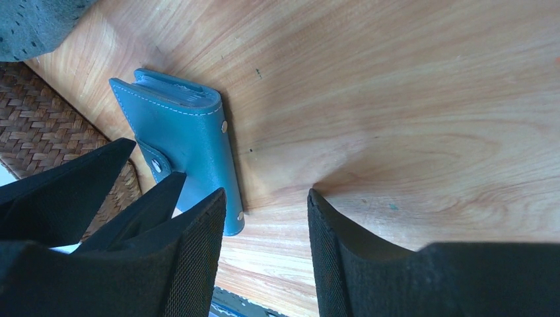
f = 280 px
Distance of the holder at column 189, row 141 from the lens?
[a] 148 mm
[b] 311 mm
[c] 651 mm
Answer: [a] 148 mm
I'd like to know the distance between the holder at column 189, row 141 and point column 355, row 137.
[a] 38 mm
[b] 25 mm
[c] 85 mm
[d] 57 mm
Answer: [c] 85 mm
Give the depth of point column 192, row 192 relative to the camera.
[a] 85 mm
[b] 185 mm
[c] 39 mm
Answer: [b] 185 mm
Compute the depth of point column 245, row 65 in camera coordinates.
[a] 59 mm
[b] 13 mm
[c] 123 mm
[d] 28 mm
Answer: [c] 123 mm
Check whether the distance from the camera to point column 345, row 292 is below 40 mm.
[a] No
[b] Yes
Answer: [a] No
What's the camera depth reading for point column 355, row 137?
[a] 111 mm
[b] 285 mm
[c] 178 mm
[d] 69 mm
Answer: [a] 111 mm
